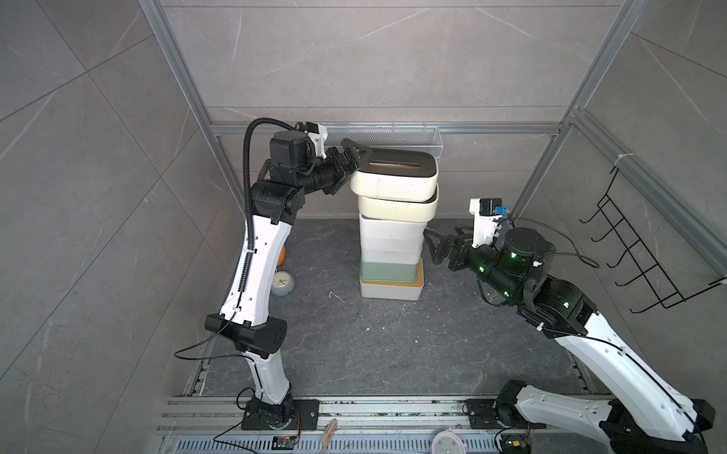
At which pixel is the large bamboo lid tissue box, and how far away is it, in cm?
(396, 291), 96.2 cm
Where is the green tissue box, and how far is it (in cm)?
(370, 271), 90.2 cm
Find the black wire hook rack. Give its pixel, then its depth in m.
(667, 296), 0.599 m
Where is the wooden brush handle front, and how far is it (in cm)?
(333, 424), 72.7 cm
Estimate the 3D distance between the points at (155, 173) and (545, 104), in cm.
119.0
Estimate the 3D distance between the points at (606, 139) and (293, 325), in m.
1.08
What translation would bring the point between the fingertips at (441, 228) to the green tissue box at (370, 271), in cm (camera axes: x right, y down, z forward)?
-15.6, 12.7, 29.7
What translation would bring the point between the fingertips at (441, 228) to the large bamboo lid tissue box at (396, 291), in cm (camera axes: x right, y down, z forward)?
-6.4, 20.2, 35.7
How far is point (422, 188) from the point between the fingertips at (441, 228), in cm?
9.8
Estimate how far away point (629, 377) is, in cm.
38.6
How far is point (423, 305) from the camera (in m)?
0.97
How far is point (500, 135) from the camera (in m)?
0.96
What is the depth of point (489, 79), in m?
0.83
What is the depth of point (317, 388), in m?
0.80
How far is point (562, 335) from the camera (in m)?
0.42
